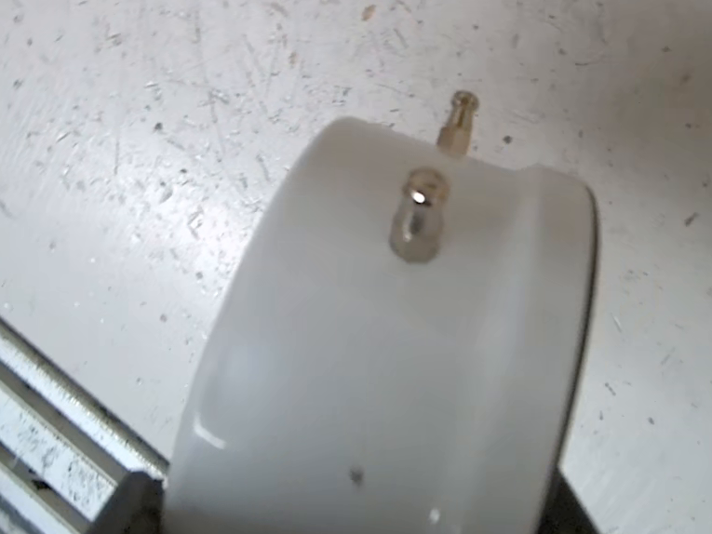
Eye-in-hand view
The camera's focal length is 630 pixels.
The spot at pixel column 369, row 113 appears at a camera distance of 23.4 centimetres.
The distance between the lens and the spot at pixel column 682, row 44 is 21.3 centimetres.
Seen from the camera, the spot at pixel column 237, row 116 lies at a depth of 24.2 centimetres.
